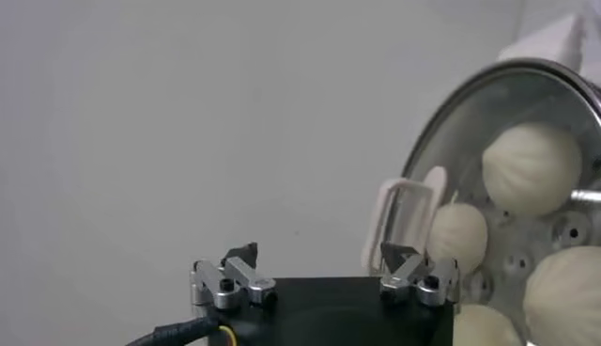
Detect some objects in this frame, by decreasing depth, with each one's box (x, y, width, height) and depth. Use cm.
white steamed bun: [426, 203, 61, 72]; 31.4 cm
metal steamer pot: [402, 59, 199, 283]; 29.3 cm
white steamed bun: [483, 123, 99, 93]; 23.2 cm
white steamed bun: [523, 246, 78, 100]; 16.7 cm

